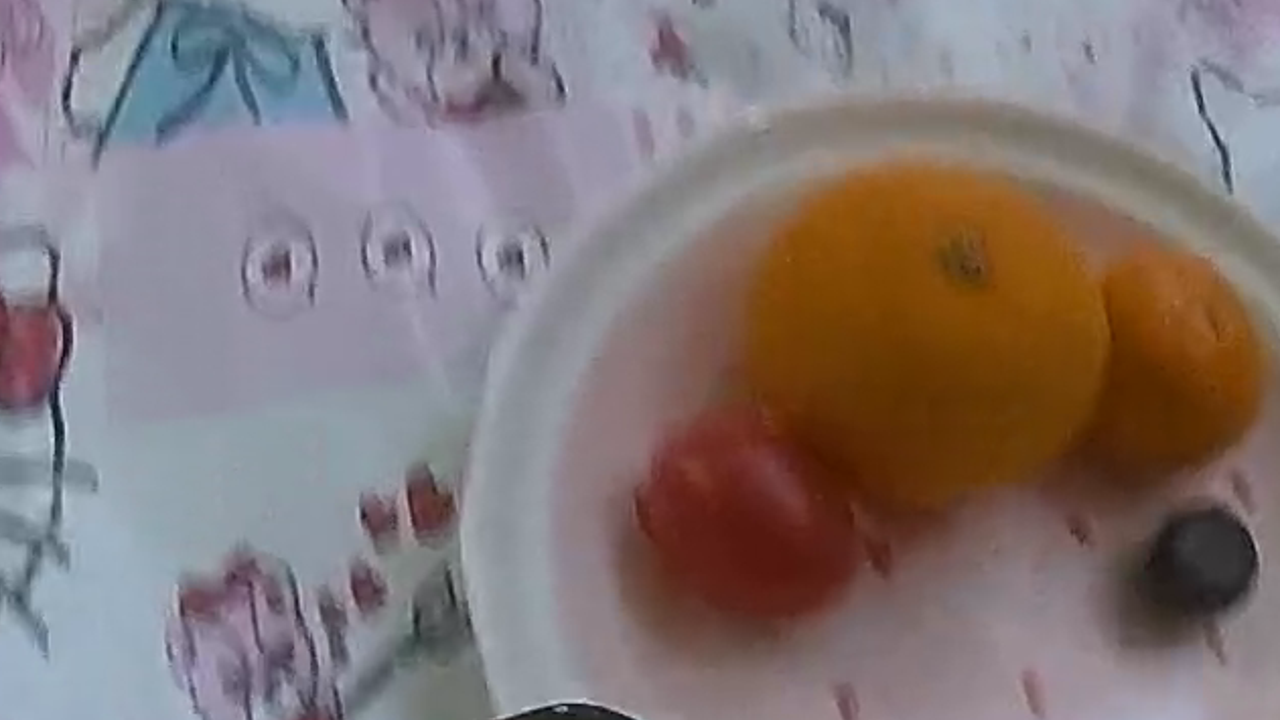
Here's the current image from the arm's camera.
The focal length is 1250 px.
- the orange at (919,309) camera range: 19.0 cm
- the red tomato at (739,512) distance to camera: 20.1 cm
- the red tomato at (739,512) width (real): 3.8 cm
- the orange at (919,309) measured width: 6.2 cm
